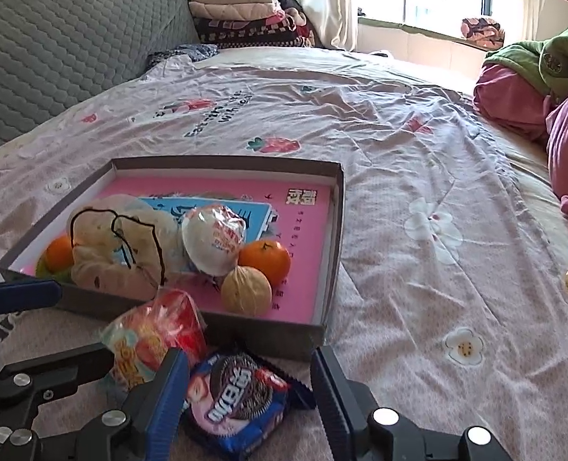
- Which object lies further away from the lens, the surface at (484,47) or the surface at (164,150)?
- The surface at (484,47).
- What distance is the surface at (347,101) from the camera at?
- Close to 631 mm.
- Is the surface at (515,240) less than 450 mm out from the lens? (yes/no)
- Yes.
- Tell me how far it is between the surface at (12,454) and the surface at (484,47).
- Roughly 3180 mm in a straight line.
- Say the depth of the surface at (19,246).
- 250 mm or so.
